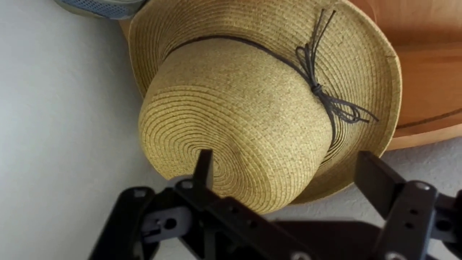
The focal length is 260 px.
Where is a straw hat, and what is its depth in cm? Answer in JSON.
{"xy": [239, 100], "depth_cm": 19.0}
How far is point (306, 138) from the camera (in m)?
0.22
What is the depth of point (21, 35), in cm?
29.4
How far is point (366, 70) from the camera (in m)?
0.27
